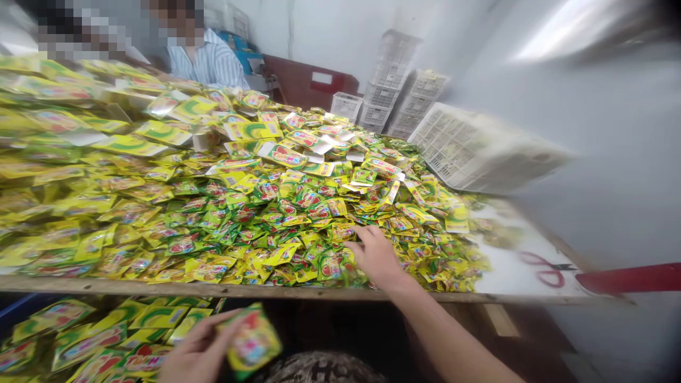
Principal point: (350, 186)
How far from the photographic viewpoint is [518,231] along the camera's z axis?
0.659 m

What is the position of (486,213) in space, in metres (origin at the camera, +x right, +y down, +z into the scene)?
(0.580, 0.151, 0.721)

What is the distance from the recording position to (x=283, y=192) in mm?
428

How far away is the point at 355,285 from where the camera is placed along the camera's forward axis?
14.17 inches

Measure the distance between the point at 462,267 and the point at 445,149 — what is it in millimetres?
659

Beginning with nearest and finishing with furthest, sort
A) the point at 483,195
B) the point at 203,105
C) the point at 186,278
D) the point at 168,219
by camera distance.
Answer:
1. the point at 186,278
2. the point at 168,219
3. the point at 203,105
4. the point at 483,195

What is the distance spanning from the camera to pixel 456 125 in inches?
29.88

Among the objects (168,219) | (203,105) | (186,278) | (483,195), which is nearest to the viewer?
(186,278)

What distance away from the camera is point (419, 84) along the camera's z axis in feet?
7.117

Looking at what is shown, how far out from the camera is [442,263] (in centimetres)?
39.1

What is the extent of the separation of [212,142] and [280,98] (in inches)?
132.31

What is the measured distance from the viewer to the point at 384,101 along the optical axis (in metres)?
2.469

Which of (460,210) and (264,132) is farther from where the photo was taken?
(460,210)

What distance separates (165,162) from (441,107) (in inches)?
44.90

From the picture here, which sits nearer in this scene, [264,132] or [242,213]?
[242,213]

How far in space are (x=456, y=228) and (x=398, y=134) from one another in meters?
2.811

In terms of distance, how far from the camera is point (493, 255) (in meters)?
0.526

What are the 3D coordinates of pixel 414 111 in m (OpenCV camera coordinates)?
(0.929, -1.500, 2.473)

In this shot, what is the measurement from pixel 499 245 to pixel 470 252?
16.1cm

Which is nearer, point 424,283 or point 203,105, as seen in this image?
point 424,283

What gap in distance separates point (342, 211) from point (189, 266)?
0.340 metres

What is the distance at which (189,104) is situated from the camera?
1.558 feet

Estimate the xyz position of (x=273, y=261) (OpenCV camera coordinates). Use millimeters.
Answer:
(-154, 194, 331)
